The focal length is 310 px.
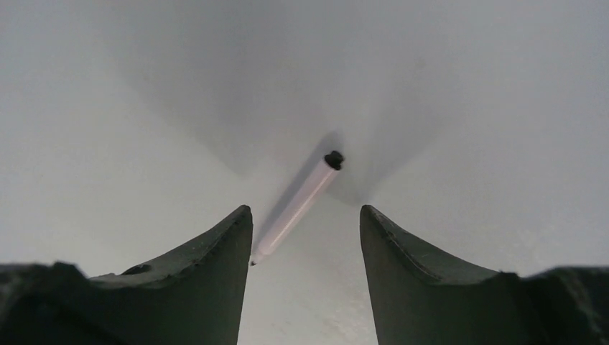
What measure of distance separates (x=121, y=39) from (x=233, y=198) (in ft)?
0.31

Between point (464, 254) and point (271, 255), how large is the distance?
0.10 meters

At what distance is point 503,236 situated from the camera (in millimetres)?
149

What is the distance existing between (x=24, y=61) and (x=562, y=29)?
9.64 inches

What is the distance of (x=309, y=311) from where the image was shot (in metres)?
0.20

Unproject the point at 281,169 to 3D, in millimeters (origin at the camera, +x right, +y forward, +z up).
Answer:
(-13, 157, 2)

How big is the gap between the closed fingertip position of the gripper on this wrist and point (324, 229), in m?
0.02

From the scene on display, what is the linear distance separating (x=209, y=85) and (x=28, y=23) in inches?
3.78

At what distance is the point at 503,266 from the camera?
156 millimetres

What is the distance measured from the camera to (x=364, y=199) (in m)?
0.15

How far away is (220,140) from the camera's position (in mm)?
157

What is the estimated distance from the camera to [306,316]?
19.9 cm

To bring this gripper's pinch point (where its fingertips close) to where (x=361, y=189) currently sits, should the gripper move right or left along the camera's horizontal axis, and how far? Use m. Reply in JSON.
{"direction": "right", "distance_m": 0.028}

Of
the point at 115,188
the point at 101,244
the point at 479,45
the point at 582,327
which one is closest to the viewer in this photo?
the point at 582,327

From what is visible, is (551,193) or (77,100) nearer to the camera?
(551,193)

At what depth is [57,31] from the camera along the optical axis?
14.9cm

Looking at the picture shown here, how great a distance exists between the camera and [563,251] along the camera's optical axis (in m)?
0.15

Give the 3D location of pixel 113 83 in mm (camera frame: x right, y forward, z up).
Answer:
(-98, 155, 45)

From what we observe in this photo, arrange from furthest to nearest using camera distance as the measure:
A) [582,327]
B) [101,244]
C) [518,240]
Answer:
[101,244]
[518,240]
[582,327]

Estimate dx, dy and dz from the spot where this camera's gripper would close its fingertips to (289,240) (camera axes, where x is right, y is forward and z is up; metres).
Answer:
(-0.009, 0.026, -0.020)

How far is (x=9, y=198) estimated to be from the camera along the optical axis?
8.18 inches

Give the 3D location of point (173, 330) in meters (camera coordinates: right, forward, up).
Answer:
(-0.028, 0.064, -0.033)

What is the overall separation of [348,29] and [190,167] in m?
0.11

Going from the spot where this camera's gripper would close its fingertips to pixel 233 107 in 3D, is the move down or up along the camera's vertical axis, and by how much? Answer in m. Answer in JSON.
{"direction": "up", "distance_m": 0.049}

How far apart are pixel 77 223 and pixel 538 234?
0.27 m

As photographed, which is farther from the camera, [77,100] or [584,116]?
[77,100]

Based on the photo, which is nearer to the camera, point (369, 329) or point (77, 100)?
point (77, 100)
